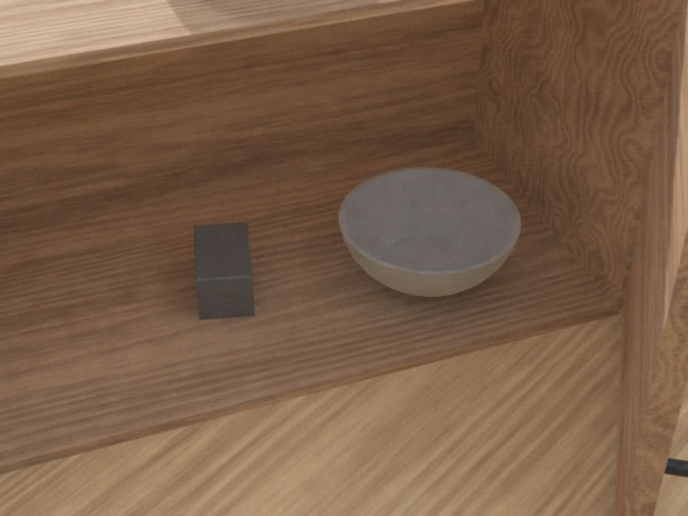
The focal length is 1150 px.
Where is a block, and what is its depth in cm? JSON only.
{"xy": [224, 271], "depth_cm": 68.2}
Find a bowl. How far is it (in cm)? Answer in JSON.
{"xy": [429, 230], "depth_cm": 75.7}
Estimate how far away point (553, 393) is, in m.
0.655
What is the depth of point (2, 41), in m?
0.492
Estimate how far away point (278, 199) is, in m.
0.797
